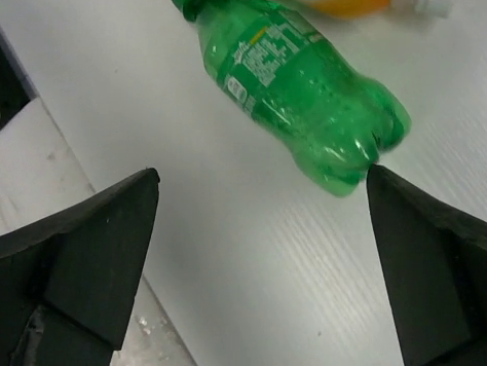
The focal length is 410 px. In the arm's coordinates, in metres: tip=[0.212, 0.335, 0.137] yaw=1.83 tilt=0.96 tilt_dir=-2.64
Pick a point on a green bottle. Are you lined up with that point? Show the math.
Green bottle: pixel (270, 61)
Where the gripper would land, going straight down: (306, 166)
Gap right in the image ≈ -0.013 m
Gap up in the image ≈ 0.052 m
Image right, in the arm's axes = (cos(yaw), sin(yaw)) = (cos(1.83), sin(1.83)) = (-0.256, 0.967)
Image up, in the arm's axes = (-sin(yaw), cos(yaw)) = (-0.967, -0.256)
Move = gap right * image right + gap up * image up = -0.013 * (-0.256, 0.967) + 0.052 * (-0.967, -0.256) = (-0.047, -0.026) m
Target = tip + move = (0.212, 0.335) + (-0.047, -0.026) = (0.165, 0.309) m
Length of the move = sqrt((-0.047)^2 + (-0.026)^2) = 0.054 m
Lined up (within 0.02 m)? 0.054 >= 0.02, so no
